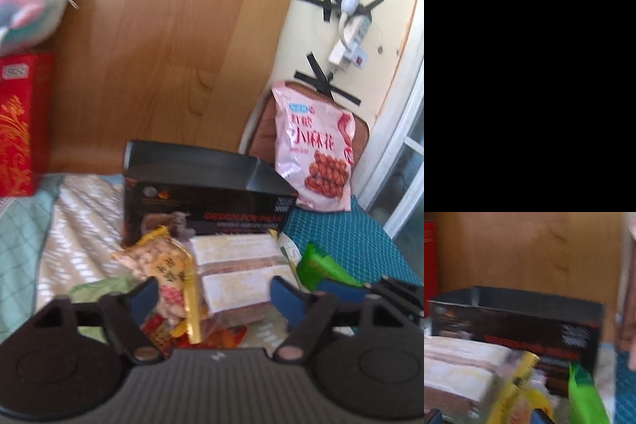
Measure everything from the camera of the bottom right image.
What's the camera depth reading for the open black box near (516, 325) (millimetres)? Roughly is fine.
270 mm
Let me check the distance from the point at (490, 364) to the open black box near (516, 325). I need it in millimetres. Roughly is fine.
83 mm
Need depth of the point at (546, 299) from the camera. I need it in millimetres. Roughly is fine.
378 mm
Looking at this photo, is the point at (480, 416) or the point at (426, 313) farther from where the picture was taken?
the point at (426, 313)
